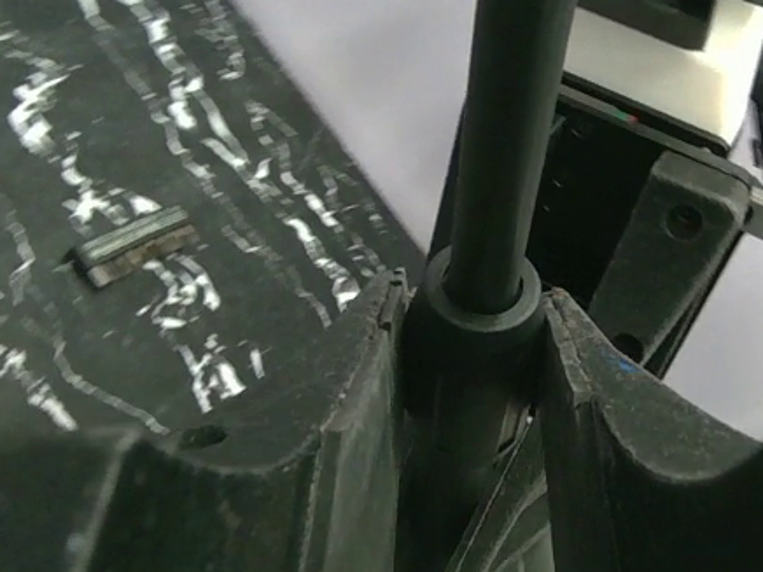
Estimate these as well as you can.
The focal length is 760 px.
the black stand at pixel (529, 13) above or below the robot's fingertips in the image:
above
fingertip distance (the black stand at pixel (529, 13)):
3 inches
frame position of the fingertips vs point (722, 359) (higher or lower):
higher
